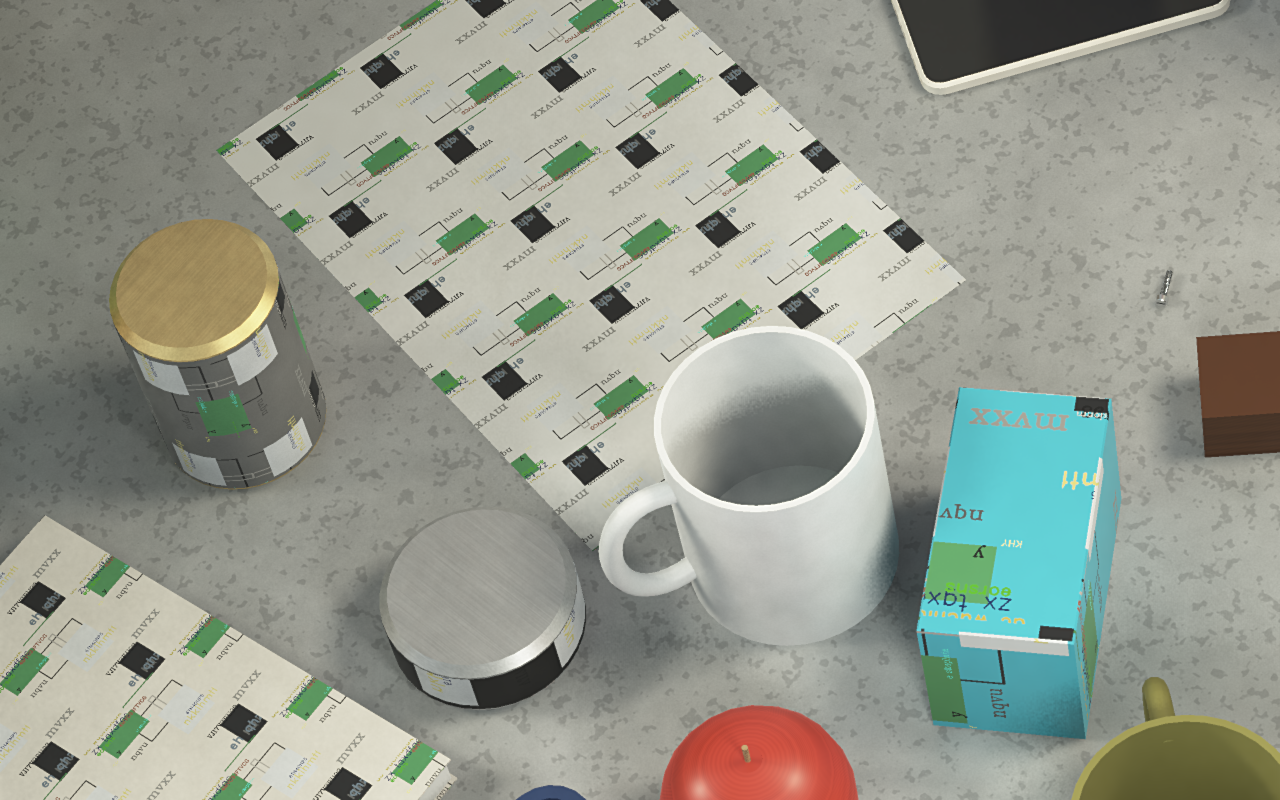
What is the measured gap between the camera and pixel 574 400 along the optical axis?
1.960 metres

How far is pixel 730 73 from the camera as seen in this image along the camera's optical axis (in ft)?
6.721

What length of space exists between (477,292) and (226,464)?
0.146 m

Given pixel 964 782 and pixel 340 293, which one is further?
pixel 340 293

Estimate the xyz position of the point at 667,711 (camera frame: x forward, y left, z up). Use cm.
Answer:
(186.5, -1.2, -13.1)

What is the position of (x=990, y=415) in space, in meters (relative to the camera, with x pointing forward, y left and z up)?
(1.829, -0.145, -0.006)

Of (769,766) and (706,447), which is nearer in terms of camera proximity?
(769,766)

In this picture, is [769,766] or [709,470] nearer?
[769,766]

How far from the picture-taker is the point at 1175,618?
1855 mm

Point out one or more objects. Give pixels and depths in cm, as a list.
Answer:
- bolt (1163, 297): 193.8 cm
- can (218, 353): 187.0 cm

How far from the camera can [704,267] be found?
6.527ft

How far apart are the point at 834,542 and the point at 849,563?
0.022 m

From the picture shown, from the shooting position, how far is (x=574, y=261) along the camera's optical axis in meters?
2.002

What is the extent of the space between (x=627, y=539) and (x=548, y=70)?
26.4 cm

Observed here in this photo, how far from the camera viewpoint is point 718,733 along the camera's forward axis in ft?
5.820

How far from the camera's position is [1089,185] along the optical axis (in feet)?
6.510

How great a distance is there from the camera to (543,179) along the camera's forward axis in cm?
203.0
